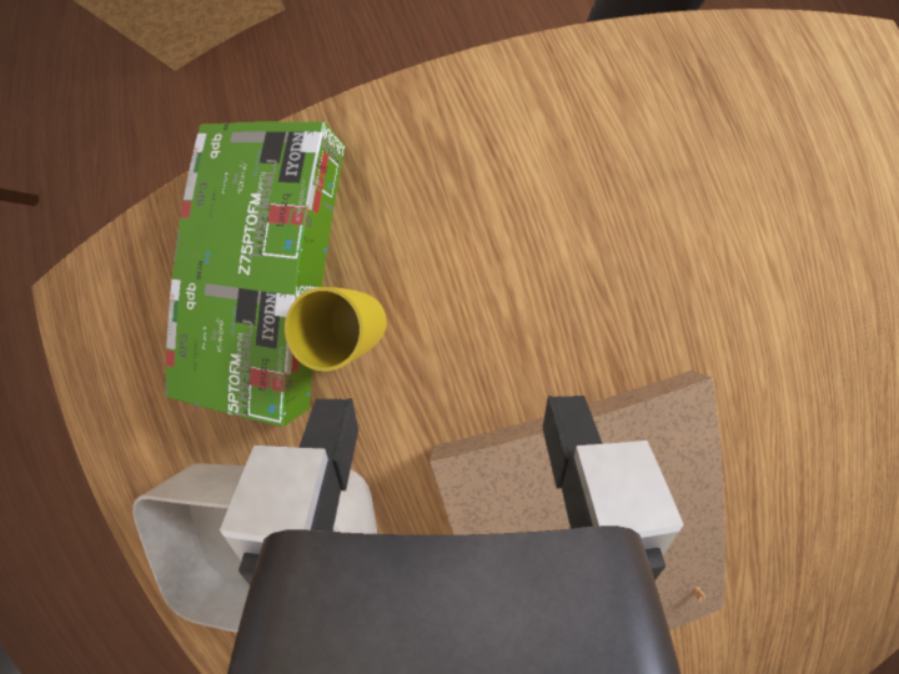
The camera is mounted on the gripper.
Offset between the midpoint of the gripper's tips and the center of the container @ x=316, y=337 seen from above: 6.7 cm
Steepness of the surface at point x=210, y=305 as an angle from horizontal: 0°
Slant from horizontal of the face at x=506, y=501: 0°
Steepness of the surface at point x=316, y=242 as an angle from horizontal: 90°
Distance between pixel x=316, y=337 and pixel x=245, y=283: 5.1 cm
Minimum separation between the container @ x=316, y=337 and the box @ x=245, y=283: 0.7 cm
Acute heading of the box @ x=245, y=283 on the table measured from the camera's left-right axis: 82°
